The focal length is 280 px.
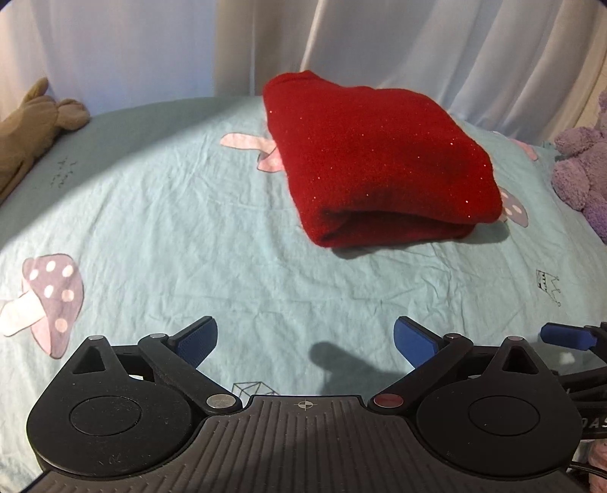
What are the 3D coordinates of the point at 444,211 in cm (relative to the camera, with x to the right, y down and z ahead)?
(13.3, -3.6, 24.1)

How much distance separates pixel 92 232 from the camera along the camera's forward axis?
25.7 cm

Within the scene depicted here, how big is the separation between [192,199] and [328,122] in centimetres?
16.5

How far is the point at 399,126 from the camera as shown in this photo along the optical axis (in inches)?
9.67

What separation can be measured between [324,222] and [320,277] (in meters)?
0.06

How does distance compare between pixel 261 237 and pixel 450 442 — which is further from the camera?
pixel 261 237

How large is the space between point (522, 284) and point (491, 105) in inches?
18.58

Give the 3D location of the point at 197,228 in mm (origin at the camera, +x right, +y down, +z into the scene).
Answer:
(-104, -22, 272)

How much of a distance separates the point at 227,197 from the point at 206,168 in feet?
0.20

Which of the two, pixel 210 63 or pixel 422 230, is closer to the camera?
pixel 422 230

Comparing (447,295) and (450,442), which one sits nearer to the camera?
(450,442)

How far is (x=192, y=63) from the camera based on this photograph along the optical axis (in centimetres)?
39.3

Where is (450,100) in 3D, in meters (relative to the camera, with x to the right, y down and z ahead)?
(0.328, -0.330, 0.499)

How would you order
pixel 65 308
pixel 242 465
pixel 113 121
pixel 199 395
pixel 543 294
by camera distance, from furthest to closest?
pixel 113 121, pixel 543 294, pixel 65 308, pixel 199 395, pixel 242 465

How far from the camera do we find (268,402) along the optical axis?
0.201 feet

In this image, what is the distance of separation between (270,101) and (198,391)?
0.36 m

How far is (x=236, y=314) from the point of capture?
0.23m

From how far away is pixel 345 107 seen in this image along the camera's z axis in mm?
264

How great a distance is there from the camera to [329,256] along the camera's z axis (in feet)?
0.87

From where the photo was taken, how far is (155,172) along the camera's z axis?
317 millimetres

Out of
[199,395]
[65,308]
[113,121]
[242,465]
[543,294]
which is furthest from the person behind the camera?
[113,121]

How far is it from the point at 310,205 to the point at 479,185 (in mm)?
175

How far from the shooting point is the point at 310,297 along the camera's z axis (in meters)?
0.24
